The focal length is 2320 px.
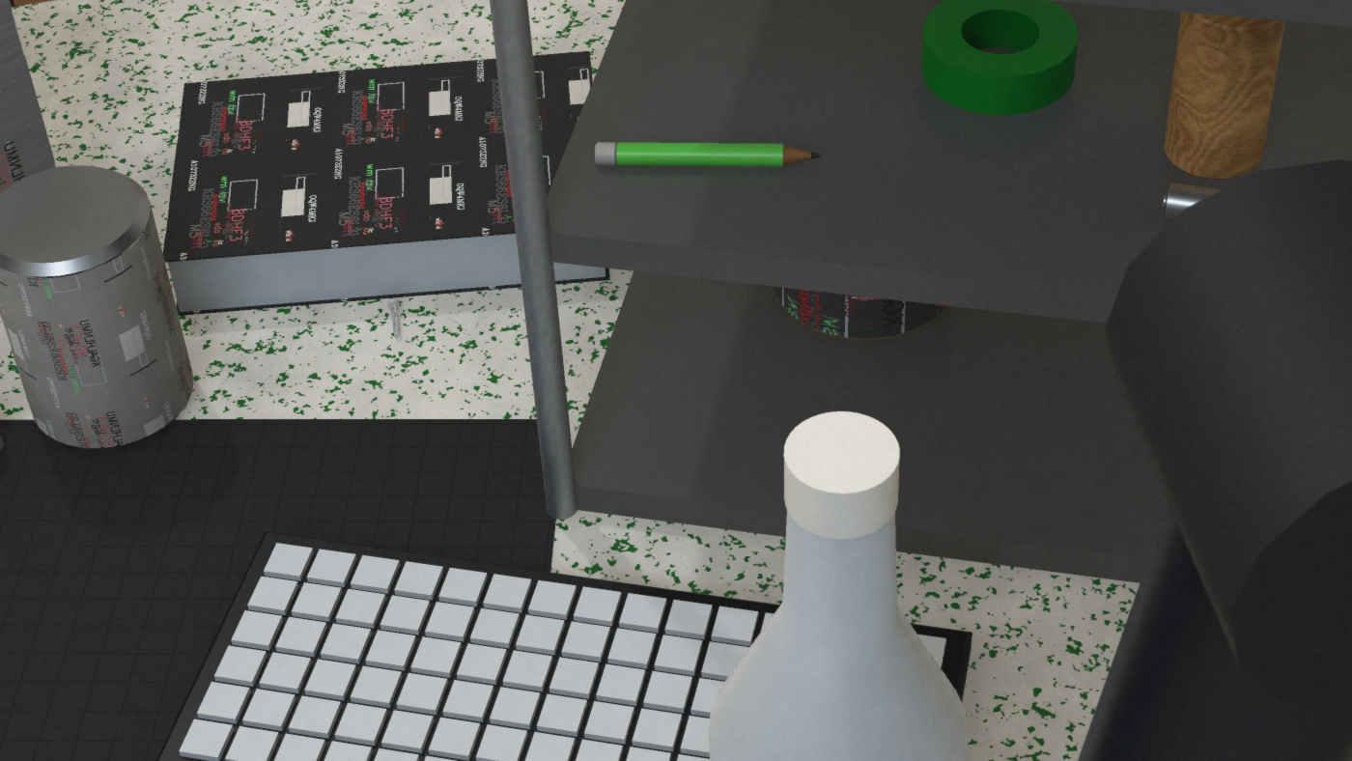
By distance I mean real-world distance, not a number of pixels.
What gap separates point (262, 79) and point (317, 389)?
0.205 m

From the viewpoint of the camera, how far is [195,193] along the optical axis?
112.1cm

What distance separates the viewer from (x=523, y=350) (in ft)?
3.547

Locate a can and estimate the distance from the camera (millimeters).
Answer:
(91, 308), 982 millimeters

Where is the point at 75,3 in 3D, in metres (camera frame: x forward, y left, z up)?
(1.308, 0.339, 0.213)

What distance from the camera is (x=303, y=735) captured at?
35.48 inches

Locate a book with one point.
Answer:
[356, 184]

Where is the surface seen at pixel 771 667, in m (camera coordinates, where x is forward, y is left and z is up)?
(0.647, -0.027, -0.080)

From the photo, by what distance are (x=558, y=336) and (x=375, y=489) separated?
13.7 centimetres

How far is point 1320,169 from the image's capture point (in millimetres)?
419

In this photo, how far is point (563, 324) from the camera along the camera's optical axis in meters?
1.093

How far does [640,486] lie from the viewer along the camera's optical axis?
0.991m

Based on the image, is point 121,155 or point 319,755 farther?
point 121,155

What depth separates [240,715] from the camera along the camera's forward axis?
35.82 inches

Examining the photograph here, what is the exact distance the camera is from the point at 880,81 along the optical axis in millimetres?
960

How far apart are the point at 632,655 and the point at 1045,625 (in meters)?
0.171

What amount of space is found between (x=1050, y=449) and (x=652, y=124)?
224mm

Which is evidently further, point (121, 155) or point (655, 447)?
point (121, 155)

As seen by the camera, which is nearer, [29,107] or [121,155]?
[29,107]
